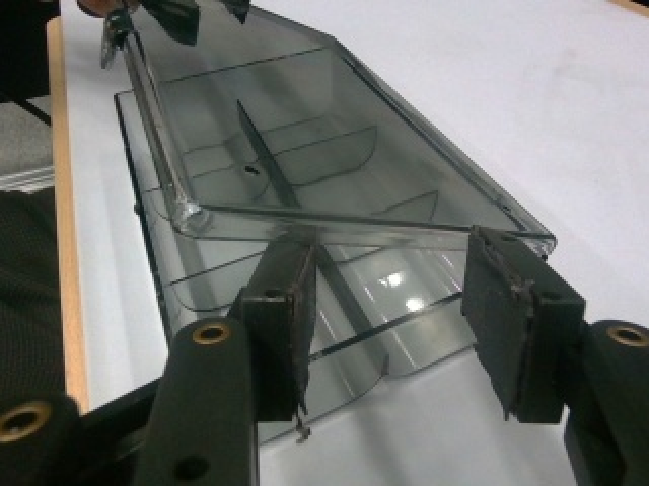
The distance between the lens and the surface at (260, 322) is 7.6 cm.
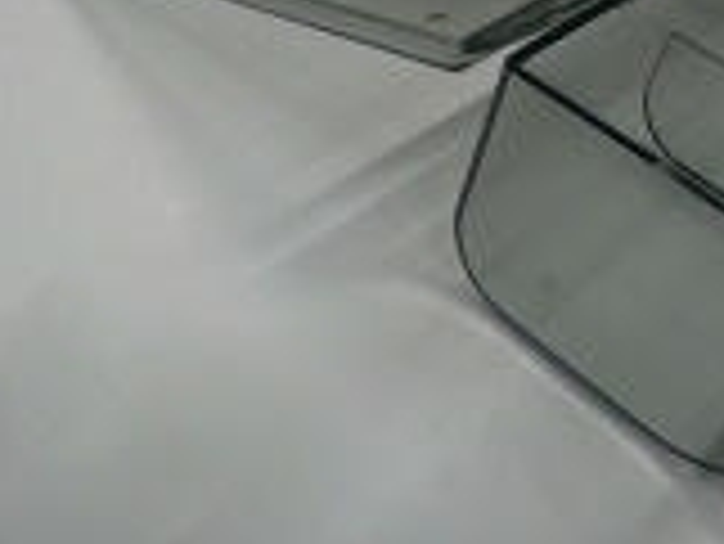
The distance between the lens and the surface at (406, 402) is 15.3 cm.
